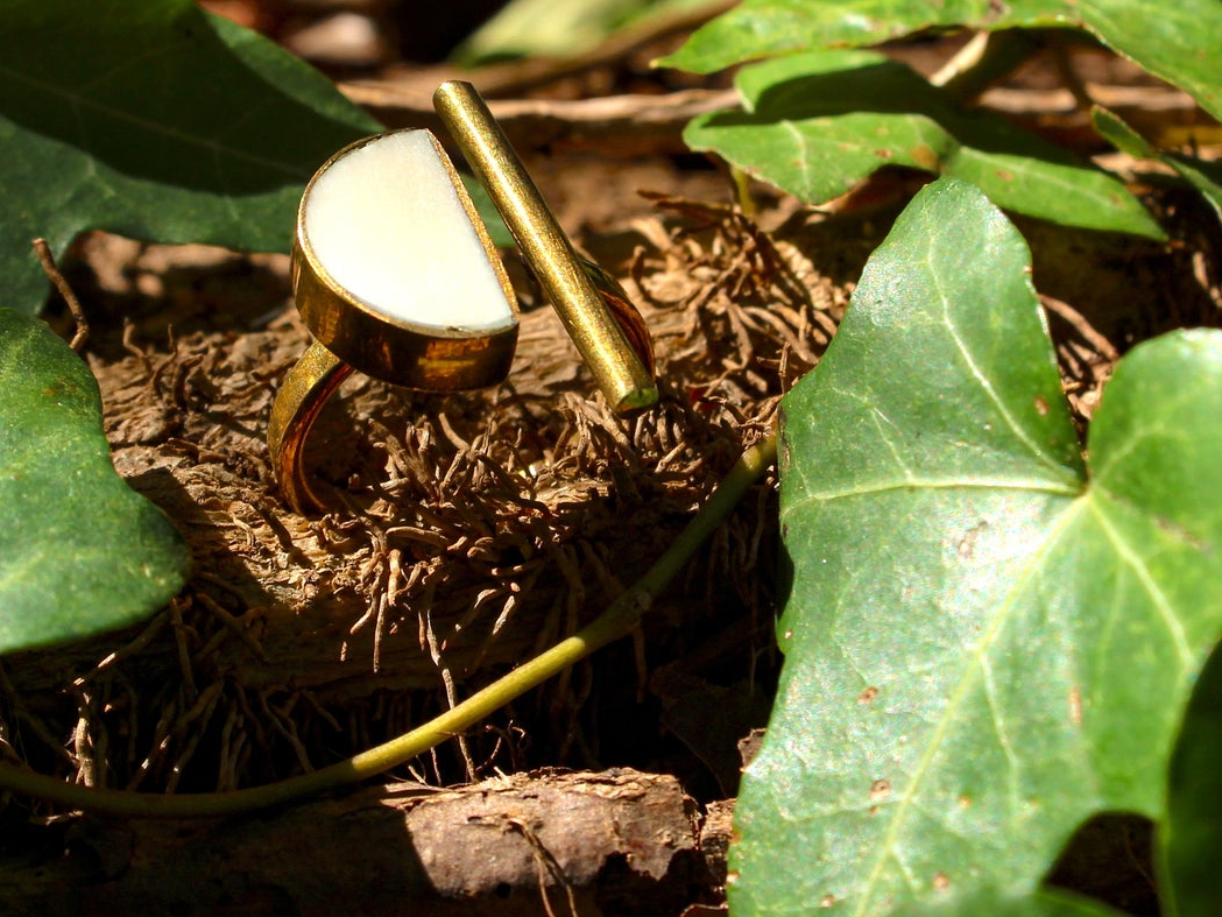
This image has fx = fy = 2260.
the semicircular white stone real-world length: 0.013 m
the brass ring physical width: 0.018 m
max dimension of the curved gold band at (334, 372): 0.023 m
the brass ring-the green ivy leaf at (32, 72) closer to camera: the brass ring
